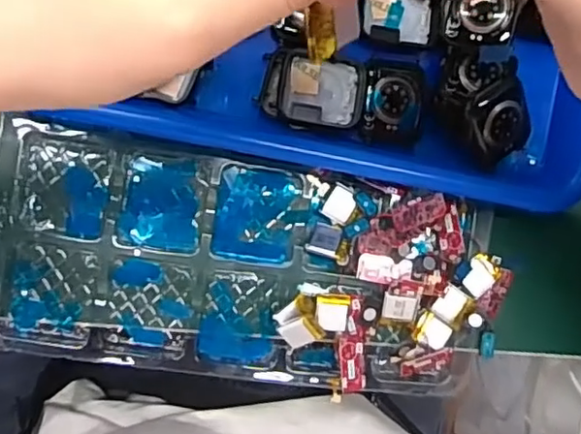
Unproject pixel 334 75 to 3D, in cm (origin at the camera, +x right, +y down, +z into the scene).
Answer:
(2.2, -7.2, 31.3)

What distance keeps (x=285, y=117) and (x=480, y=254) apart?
0.131 metres

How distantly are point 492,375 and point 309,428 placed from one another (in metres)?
0.505

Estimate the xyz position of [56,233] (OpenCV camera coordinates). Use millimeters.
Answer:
(-122, 9, 322)

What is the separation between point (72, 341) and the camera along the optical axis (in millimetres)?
319

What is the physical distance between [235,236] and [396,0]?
0.152m

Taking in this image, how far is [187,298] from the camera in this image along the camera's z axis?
328mm

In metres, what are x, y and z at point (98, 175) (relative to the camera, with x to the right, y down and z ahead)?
(-0.100, -0.021, 0.320)

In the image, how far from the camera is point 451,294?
0.337 metres

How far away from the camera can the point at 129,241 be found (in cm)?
32.2

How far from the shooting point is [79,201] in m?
0.320

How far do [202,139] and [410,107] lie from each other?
10.9cm

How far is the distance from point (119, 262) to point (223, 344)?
0.071m

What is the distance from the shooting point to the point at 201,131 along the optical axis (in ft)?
1.021

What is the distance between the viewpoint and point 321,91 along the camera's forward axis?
312 millimetres

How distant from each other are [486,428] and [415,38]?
2.093ft

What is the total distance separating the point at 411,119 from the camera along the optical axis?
0.323 m

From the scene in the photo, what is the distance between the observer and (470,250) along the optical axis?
339 mm
